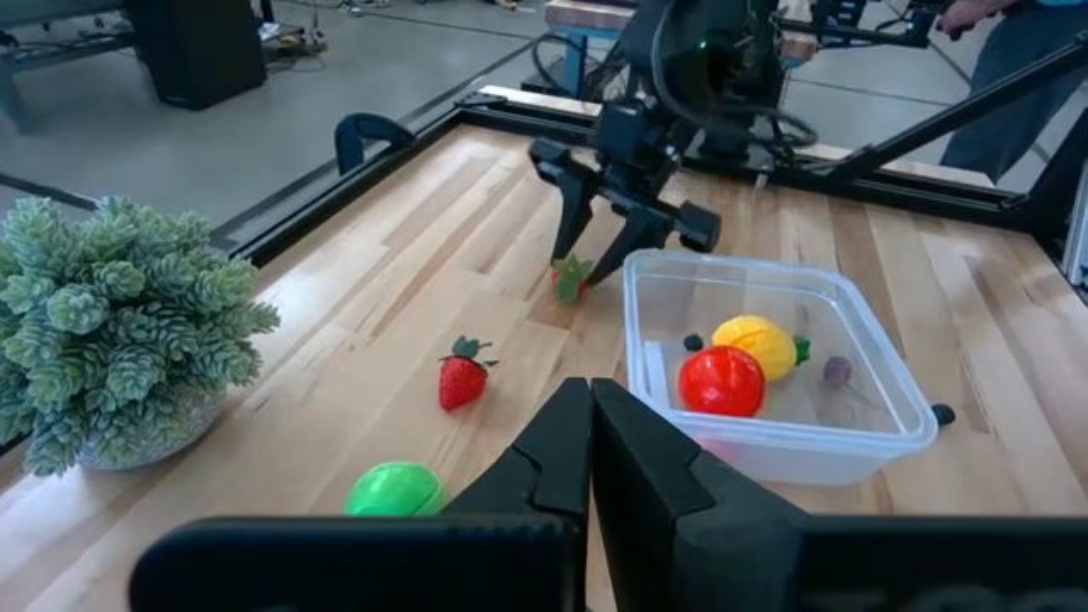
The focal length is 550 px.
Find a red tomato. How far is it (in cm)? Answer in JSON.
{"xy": [723, 383], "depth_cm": 35.0}
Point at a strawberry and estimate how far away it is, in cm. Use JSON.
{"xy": [463, 379], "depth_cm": 36.5}
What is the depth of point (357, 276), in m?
0.479
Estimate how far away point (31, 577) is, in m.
0.267
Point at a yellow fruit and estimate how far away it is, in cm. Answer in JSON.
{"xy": [745, 332], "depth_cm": 39.0}
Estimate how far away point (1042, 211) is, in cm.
61.4
